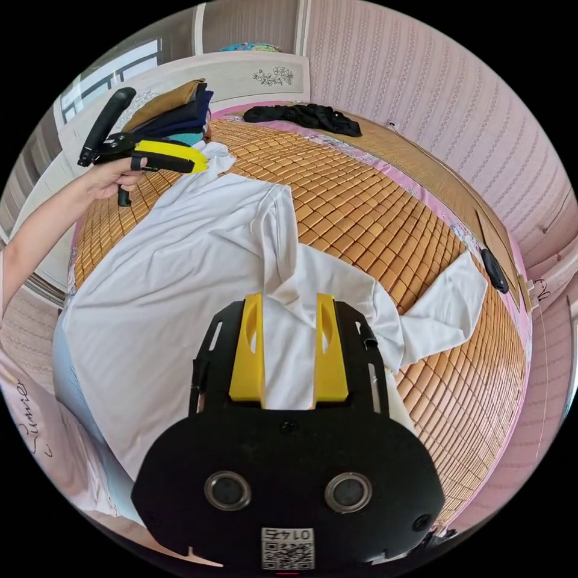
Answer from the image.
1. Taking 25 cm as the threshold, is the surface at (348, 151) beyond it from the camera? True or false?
True.
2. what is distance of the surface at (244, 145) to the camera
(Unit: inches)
About 17.2 in from the camera.
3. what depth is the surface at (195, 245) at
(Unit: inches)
It's about 10.6 in away.
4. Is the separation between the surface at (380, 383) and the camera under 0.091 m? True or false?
True.
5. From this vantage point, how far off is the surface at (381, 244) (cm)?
It's about 29.2 cm away.
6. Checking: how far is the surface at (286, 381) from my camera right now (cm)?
Roughly 19.5 cm.
